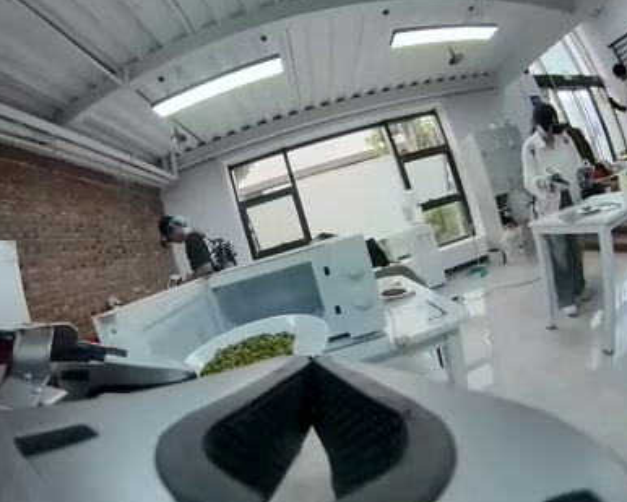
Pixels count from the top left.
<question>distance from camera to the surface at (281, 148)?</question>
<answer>Somewhere near 355.7 cm.</answer>
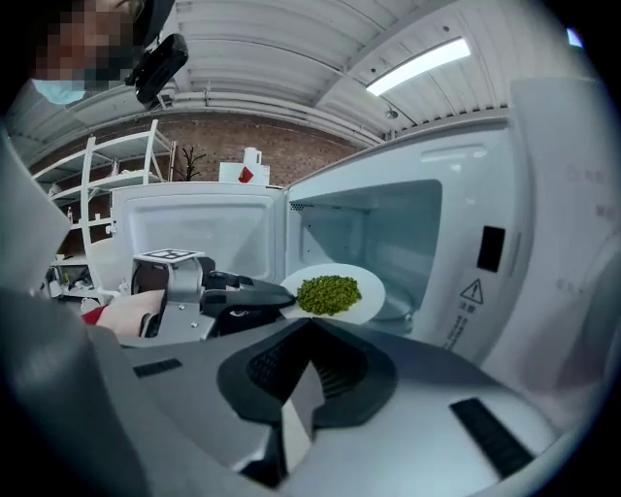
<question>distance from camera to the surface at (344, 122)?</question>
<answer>Somewhere near 189.9 cm.</answer>
